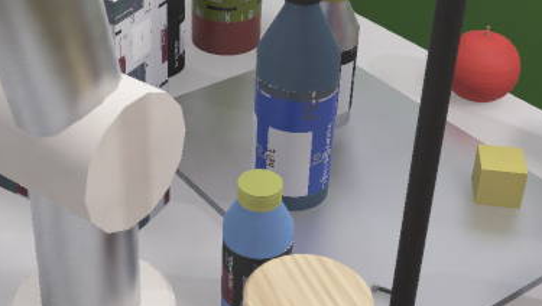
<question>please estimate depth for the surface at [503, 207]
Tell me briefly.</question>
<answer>781 mm.</answer>
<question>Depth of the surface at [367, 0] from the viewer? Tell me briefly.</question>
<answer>Roughly 1513 mm.</answer>
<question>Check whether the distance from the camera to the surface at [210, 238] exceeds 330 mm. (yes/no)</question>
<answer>yes</answer>
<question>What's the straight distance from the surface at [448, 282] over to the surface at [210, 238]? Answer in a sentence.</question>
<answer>I get 184 mm.</answer>
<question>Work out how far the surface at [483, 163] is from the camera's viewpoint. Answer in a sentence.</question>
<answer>The camera is 768 mm from the surface at [483, 163].</answer>
